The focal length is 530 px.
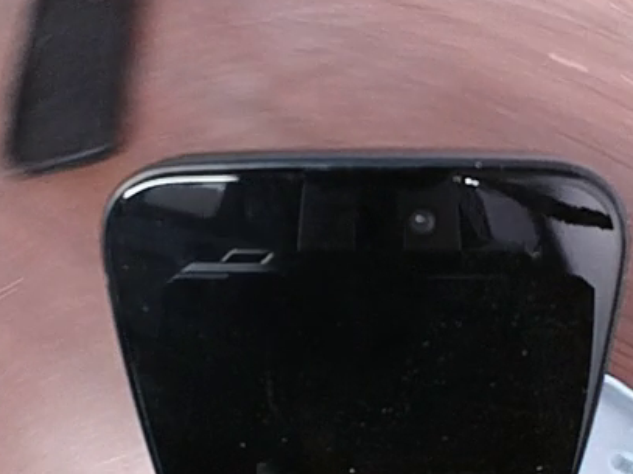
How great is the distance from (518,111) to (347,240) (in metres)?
0.181

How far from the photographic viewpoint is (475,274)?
0.068 metres

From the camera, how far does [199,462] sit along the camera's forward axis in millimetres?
79

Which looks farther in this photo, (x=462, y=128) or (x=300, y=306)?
(x=462, y=128)

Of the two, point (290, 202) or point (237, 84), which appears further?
point (237, 84)

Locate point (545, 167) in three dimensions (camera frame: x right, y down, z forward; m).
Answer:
(0.030, -0.009, 0.064)

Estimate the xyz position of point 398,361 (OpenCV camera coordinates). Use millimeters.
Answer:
(11, 17, 71)

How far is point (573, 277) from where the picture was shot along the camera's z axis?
0.067 meters

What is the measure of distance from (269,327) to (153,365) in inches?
0.77

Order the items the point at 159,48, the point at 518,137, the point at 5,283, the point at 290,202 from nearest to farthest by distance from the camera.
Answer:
the point at 290,202 < the point at 518,137 < the point at 5,283 < the point at 159,48

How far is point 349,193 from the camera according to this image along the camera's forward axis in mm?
67

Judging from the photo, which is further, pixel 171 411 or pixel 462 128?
pixel 462 128

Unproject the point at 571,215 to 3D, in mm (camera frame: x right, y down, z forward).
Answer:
(34, -3, 65)

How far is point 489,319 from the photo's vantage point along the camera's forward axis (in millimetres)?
69

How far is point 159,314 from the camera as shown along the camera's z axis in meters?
0.073

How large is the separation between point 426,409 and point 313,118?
0.178m

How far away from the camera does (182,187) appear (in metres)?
0.068

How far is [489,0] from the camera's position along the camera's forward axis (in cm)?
23.5

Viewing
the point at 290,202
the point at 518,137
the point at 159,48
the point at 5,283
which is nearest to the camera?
the point at 290,202

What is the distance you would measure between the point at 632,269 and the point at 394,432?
168 mm

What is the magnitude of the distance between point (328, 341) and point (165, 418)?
0.097 ft

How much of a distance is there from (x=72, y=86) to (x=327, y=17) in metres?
0.142

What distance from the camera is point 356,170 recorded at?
0.066 meters
